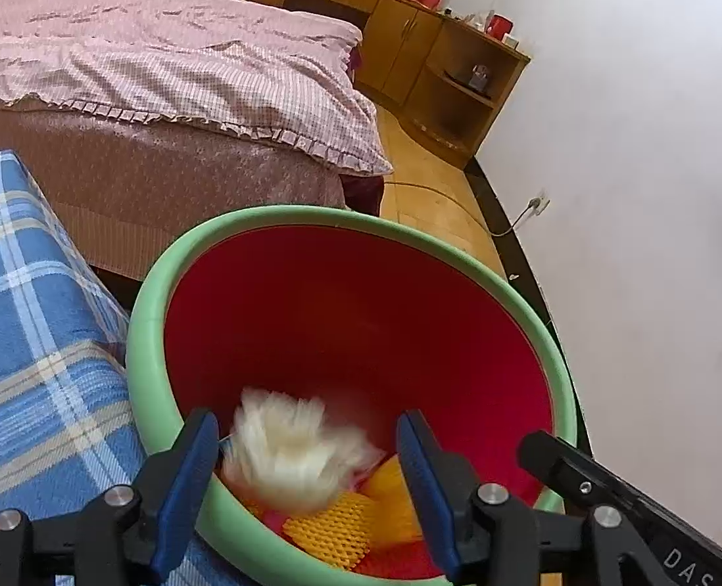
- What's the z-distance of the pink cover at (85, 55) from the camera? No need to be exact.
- 51 cm
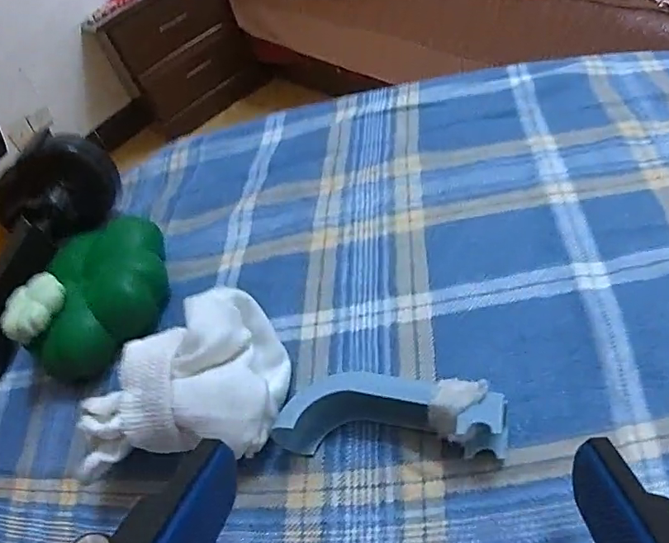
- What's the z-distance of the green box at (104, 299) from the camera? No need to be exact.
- 22 cm
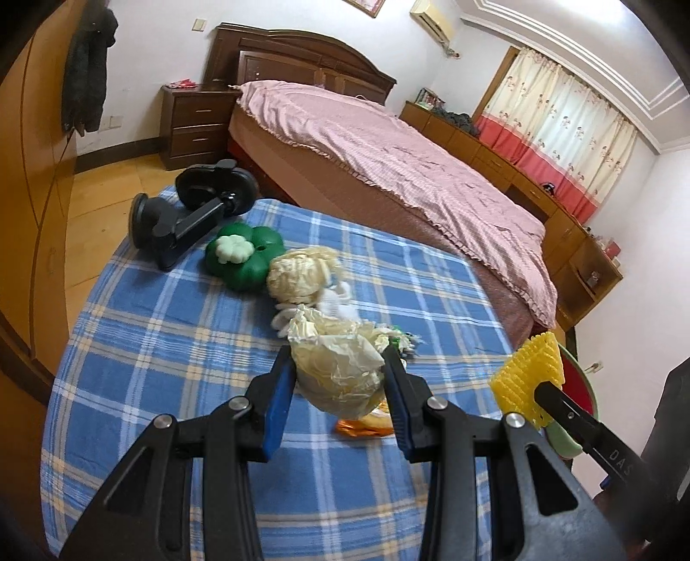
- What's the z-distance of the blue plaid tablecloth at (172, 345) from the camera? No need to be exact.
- 19 cm
